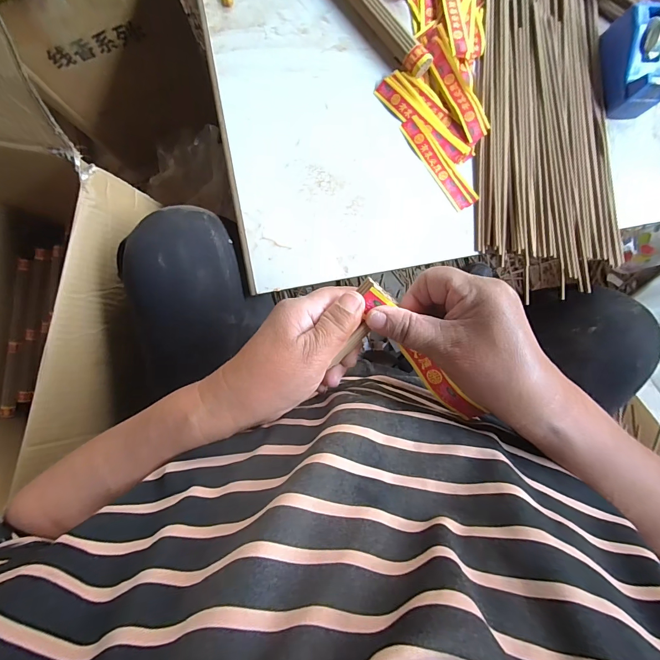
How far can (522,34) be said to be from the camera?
37.5 centimetres

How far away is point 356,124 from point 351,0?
0.143m

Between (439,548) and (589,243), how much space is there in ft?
1.251

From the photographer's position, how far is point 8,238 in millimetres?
626

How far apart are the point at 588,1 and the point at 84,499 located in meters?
0.692

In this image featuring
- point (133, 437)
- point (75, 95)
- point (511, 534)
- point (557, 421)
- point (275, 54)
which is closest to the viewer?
point (511, 534)

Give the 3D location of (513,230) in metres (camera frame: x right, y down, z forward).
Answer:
(0.207, -0.113, 0.377)

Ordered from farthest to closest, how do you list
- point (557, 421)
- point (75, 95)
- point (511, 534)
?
point (75, 95) → point (557, 421) → point (511, 534)

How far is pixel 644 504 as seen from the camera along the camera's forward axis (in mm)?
212

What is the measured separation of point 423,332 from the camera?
0.206 meters

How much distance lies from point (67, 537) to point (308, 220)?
0.324m

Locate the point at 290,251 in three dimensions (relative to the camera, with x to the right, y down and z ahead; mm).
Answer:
(-44, -89, 375)

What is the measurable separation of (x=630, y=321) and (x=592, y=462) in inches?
10.42

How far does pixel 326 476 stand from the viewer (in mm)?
174

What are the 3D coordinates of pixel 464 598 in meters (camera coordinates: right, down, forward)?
(0.051, 0.101, 0.134)

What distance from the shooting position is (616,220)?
0.385m

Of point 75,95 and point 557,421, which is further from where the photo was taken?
point 75,95

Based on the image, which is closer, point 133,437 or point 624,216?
point 133,437

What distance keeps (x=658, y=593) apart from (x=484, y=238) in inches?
12.48

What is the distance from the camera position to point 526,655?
0.433ft

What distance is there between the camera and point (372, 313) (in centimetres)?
21.3

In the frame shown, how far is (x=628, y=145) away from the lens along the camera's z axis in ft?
1.306

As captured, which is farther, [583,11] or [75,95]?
[75,95]
